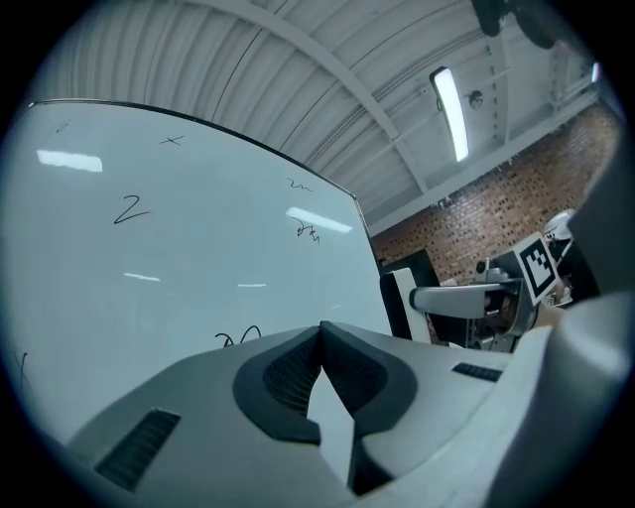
<question>How far away from the viewer does the low squiggle at (238, 338) sit in millimeters? Roughly is fine. Answer in JSON.</question>
<answer>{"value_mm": 146}</answer>
<question>depth check: pixel (276, 253) beyond pixel (413, 319)? Answer in JSON.</question>
<answer>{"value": true}</answer>
<question>How much distance lies between the low squiggle at (238, 338) and pixel (317, 180), point to point in millimeters? Roughly is fine. Answer in JSON.</question>
<answer>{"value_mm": 430}</answer>
